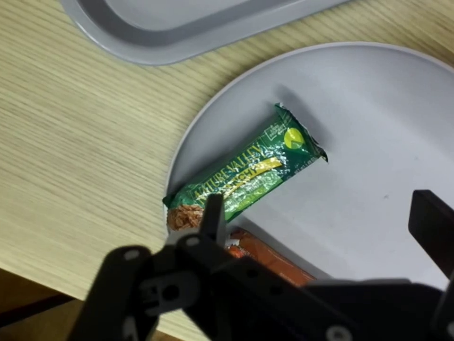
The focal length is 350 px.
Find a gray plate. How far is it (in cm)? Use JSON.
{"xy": [406, 126], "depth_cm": 24.6}
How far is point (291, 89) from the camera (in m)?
0.235
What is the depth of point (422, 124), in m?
0.244
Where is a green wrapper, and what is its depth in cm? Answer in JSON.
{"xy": [284, 149], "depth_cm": 23.5}
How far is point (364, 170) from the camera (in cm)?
26.0
